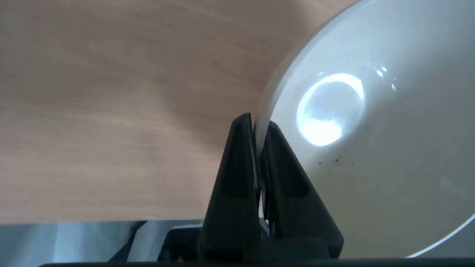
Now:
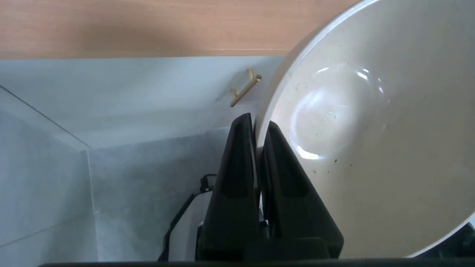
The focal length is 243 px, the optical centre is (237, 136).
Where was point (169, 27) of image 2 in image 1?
[173, 174]
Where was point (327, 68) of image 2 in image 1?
moved
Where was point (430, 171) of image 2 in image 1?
out of view
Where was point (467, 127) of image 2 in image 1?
out of view
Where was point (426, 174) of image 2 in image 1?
out of view
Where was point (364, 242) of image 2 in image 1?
out of view
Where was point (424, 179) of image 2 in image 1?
out of view
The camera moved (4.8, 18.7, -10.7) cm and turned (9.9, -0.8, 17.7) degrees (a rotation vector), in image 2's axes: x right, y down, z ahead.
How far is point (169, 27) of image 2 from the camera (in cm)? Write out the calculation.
Same point in image 1: (173, 174)
Lens distortion: small
With the camera's turn undone = (173, 174) rotated by (-9.9, 0.8, -17.7) degrees = (195, 236)
Disparity in y = 236 − 27 = 209 px
Pixels from centre = 236 − 136 = 100 px
Depth = (focal length × move down − pixels from centre × move ahead) ÷ disparity = (243 × 18.7 − 100 × (-10.7)) ÷ 209 = (4544.1 − (-1070)) ÷ 209 = 5614.1 ÷ 209 = 26.9 cm
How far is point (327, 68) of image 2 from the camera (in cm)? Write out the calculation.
Same point in image 1: it moved, so can't triangulate
Estimated depth ≈ 14.2 cm
